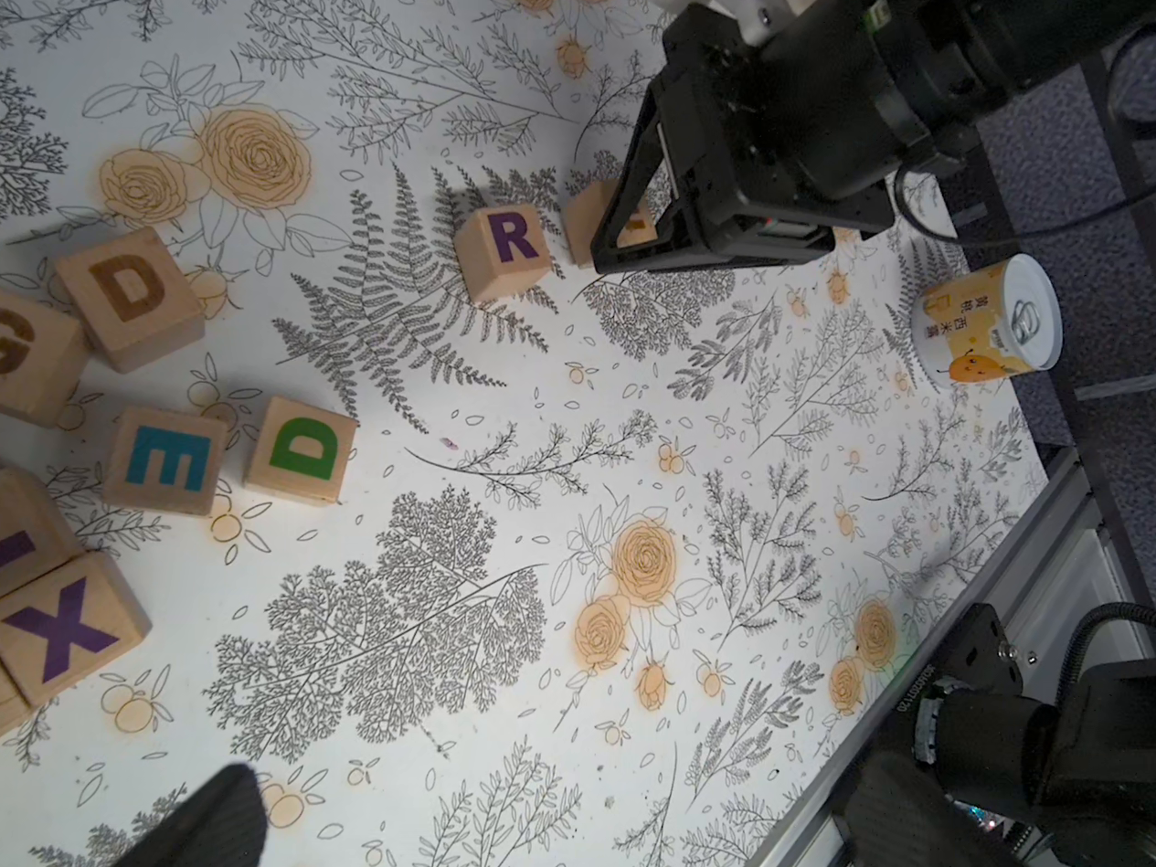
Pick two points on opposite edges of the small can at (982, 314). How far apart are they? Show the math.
Real size ≈ 7.0 cm
Edges: (969, 274), (1004, 378)
Size in pixels = √((1004 - 969)² + (378 - 274)²) = 110 px
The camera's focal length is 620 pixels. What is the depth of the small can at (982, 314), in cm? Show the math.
Distance from the camera = focal length · real size / size in pixels = 620 · 7.0 / 110 = 39.5 cm
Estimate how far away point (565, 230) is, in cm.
31.2
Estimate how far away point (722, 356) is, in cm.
35.3
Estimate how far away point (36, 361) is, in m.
0.178
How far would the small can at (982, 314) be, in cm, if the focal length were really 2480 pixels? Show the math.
Distance from the camera = focal length · real size / size in pixels = 2480 · 7.0 / 110 = 157.8 cm
